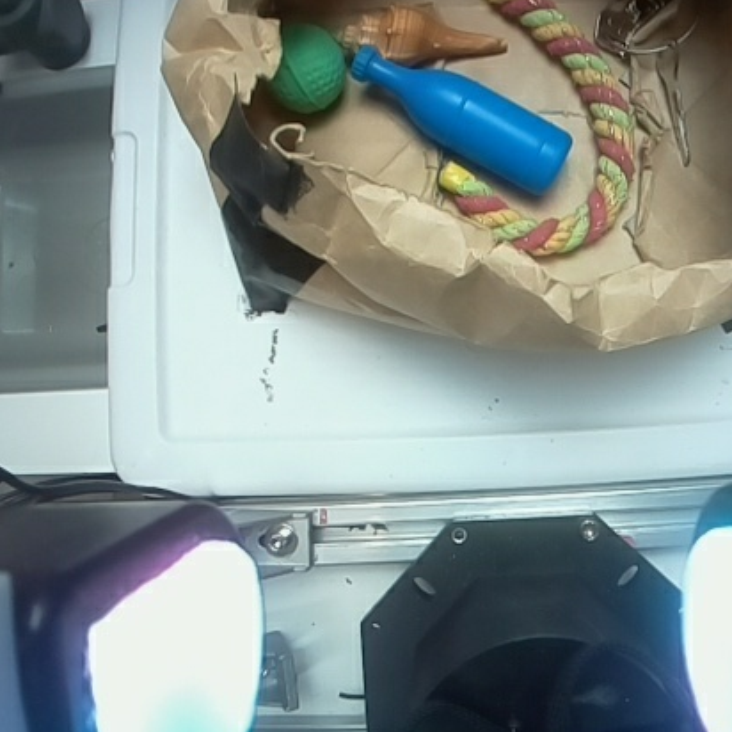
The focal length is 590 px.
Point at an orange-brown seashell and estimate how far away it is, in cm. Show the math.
Pixel: (425, 36)
Edges: (340, 34), (487, 34)
Size in the image = 487 − 340 = 147 px
Real size ≈ 7.5 cm
Distance = focal length × real size ÷ size in the image = 590 × 7.5 ÷ 147 = 30.1 cm
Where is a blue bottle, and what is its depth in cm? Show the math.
Pixel: (473, 121)
Edges: (354, 56), (559, 170)
Size in the image = √((559 − 354)² + (170 − 56)²) = 235 px
Real size ≈ 11.1 cm
Distance = focal length × real size ÷ size in the image = 590 × 11.1 ÷ 235 = 27.9 cm
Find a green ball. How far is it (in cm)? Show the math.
Pixel: (311, 70)
Edges: (299, 114), (320, 28)
Size in the image = √((320 − 299)² + (114 − 28)²) = 89 px
Real size ≈ 4.2 cm
Distance = focal length × real size ÷ size in the image = 590 × 4.2 ÷ 89 = 27.8 cm
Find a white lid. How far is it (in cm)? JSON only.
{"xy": [533, 393], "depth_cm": 29.6}
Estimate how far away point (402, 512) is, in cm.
29.6
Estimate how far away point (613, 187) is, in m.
0.287
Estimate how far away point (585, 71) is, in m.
0.289
